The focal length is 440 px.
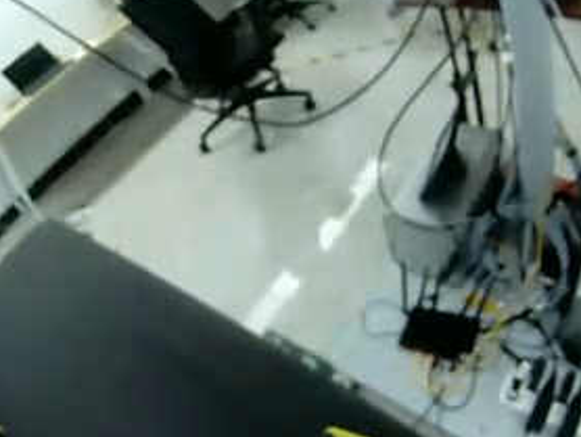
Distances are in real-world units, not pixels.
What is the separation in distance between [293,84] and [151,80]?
5.010ft

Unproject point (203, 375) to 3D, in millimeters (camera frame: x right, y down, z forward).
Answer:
(-90, 171, 454)

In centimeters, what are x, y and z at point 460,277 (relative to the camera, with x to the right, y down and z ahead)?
(46.9, 14.2, 113.1)

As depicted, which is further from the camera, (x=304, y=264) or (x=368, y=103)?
(x=368, y=103)

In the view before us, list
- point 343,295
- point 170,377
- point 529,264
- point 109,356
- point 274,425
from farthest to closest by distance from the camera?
point 343,295, point 529,264, point 109,356, point 170,377, point 274,425

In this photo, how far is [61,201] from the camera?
2743 millimetres

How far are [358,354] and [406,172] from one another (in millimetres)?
869

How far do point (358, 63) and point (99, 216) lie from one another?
1784mm

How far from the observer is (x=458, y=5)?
3.165ft

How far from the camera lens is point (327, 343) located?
1.318 meters

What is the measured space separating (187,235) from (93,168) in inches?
55.57

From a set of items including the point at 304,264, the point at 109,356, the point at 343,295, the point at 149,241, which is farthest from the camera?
the point at 149,241

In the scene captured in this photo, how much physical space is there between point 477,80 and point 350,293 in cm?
85.2

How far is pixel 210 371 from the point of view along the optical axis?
0.457 metres

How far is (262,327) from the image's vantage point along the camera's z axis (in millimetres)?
1449

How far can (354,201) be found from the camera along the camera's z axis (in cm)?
174.0

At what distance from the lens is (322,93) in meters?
2.410

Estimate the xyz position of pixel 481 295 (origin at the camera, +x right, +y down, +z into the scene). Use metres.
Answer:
(0.523, 0.186, 1.096)

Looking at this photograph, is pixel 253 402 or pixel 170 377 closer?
pixel 253 402

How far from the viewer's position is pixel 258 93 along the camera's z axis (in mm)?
2315

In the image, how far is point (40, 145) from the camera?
2914 mm

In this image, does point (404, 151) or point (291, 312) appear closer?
point (291, 312)

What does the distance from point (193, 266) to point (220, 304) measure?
0.889ft
